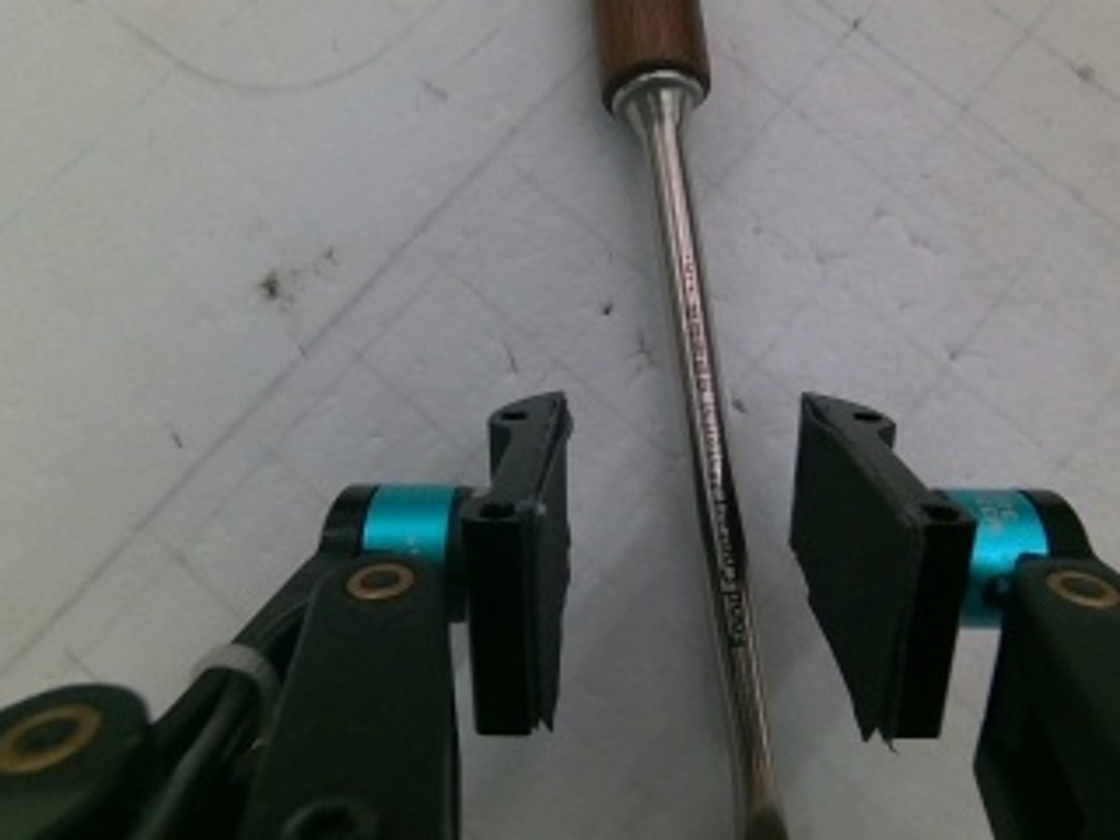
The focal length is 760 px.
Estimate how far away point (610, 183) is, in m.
0.125
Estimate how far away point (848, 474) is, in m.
0.081
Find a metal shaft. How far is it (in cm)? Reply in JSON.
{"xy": [656, 96], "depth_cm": 9.8}
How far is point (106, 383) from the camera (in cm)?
11.7
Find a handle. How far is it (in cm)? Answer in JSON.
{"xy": [652, 40], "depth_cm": 10.4}
